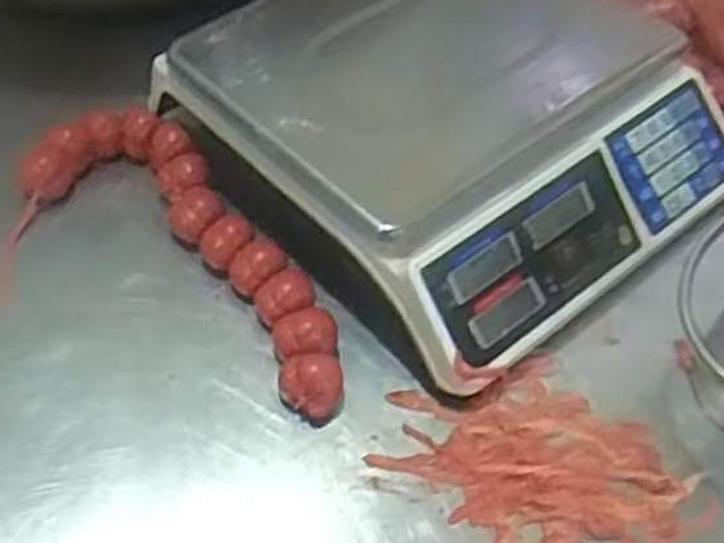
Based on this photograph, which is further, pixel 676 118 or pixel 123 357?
pixel 676 118

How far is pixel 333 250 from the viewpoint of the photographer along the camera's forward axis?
71.7cm

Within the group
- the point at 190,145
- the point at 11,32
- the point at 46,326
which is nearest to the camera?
the point at 46,326

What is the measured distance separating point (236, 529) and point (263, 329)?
0.14m

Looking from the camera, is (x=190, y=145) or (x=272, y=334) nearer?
(x=272, y=334)

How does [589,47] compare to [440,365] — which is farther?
[589,47]

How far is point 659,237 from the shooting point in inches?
26.81

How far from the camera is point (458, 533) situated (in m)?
0.54

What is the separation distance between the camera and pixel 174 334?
0.60m

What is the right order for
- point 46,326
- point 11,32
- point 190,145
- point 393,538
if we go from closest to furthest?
point 393,538 < point 46,326 < point 190,145 < point 11,32

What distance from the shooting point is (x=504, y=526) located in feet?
1.80

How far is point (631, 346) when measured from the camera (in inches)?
26.34

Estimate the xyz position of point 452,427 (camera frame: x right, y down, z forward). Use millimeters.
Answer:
(57, 101, 587)

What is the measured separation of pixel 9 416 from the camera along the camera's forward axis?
1.807ft

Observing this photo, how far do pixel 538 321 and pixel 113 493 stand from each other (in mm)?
297

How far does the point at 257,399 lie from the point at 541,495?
18.6cm

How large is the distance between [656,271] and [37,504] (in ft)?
1.58

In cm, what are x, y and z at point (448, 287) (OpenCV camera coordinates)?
(5.2, 1.1, 57.5)

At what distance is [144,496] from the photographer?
531 mm

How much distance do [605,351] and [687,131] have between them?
7.04 inches

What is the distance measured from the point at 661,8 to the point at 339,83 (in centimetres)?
32.4

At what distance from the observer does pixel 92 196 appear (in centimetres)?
67.2

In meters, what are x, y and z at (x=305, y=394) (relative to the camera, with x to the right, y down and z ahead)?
(-0.036, 0.078, 0.563)
